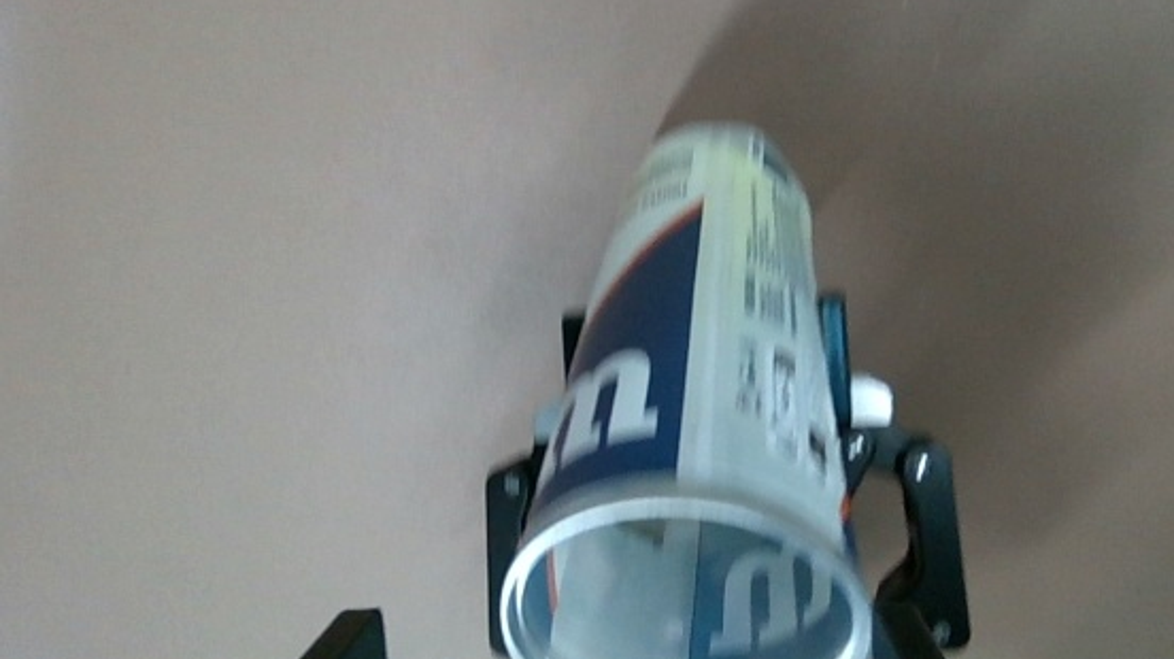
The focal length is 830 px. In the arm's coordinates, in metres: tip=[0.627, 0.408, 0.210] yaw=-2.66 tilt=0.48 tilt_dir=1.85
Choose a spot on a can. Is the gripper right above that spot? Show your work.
Can: at (702, 447)
Spot straight below the gripper: (703, 180)
Error right in the picture ≈ 0.012 m
Error up in the picture ≈ 0.017 m (measured in the arm's xy plane; from this camera angle, the point appears below the landing spot)
Picture right, in the arm's axes = (cos(yaw), sin(yaw)) = (cos(-2.66), sin(-2.66)) = (-0.886, -0.463)
Picture up, in the arm's axes = (-sin(yaw), cos(yaw)) = (0.463, -0.886)
Move = error right × picture right + error up × picture up = 0.012 × (-0.886, -0.463) + 0.017 × (0.463, -0.886) = (-0.003, -0.021) m
Goal = tip + move = (0.627, 0.408) + (-0.003, -0.021) = (0.624, 0.387) m
Distance to move = √((-0.003)² + (-0.021)²) = 0.021 m
Lined up (within 0.02 m)? 0.021 ≥ 0.02, so no
